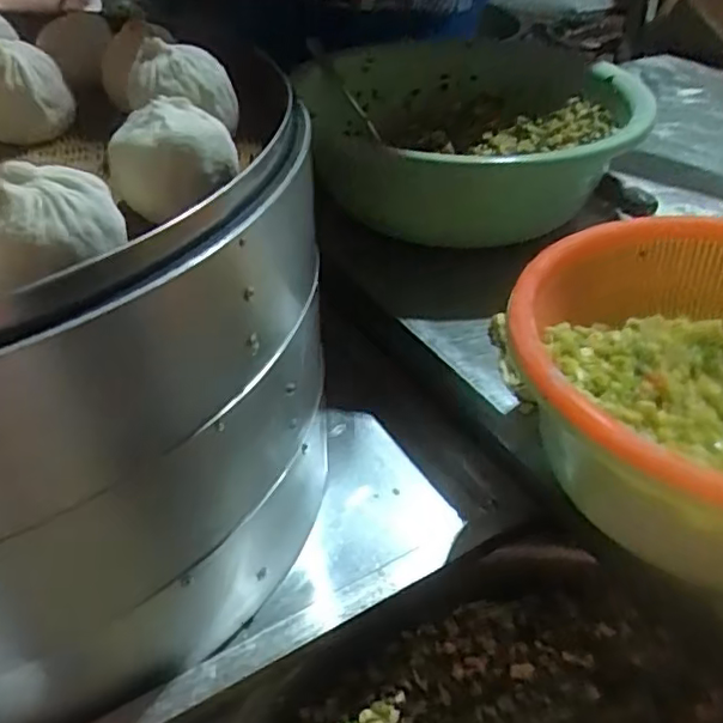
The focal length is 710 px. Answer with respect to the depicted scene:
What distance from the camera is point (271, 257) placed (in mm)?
369

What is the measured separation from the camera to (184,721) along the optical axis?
416mm

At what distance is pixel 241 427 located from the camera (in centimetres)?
39.4

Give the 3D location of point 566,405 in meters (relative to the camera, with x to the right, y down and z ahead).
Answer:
(0.101, 0.022, 0.351)

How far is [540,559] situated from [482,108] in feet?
1.678

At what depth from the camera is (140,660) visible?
1.343 feet

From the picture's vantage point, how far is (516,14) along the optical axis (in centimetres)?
195.7

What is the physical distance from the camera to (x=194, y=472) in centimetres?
37.7

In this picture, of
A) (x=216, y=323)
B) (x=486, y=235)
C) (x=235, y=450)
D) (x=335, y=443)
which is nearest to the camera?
(x=216, y=323)

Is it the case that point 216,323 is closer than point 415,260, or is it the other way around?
point 216,323

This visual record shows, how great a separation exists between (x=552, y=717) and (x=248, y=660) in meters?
0.209

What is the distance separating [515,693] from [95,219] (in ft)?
1.357

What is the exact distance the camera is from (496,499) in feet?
1.730

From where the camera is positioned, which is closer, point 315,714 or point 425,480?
point 315,714

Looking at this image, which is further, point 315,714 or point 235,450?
point 315,714

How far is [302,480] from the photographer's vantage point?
1.620 ft

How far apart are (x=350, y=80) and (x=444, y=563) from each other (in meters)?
0.564

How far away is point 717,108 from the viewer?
938 mm

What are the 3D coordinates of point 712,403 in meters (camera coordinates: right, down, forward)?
(0.221, 0.027, 0.448)

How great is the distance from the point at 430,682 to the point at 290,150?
1.229 feet

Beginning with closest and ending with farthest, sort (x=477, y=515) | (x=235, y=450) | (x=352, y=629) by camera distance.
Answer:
(x=235, y=450) < (x=352, y=629) < (x=477, y=515)

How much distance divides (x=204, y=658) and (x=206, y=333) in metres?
0.218

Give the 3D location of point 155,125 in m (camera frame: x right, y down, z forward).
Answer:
(-0.106, -0.122, 0.366)
